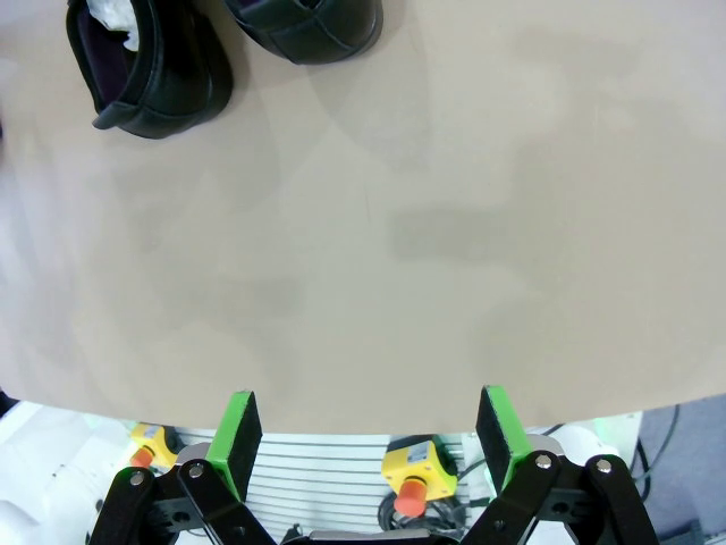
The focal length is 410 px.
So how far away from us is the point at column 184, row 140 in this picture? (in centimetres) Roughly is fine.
28
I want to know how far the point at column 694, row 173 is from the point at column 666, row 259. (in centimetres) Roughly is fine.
6
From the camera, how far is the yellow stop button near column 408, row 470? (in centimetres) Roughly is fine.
48
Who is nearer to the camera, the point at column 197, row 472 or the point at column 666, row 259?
point at column 197, row 472
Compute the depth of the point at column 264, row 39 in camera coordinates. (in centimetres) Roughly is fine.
16
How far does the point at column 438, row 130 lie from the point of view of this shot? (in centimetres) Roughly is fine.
24
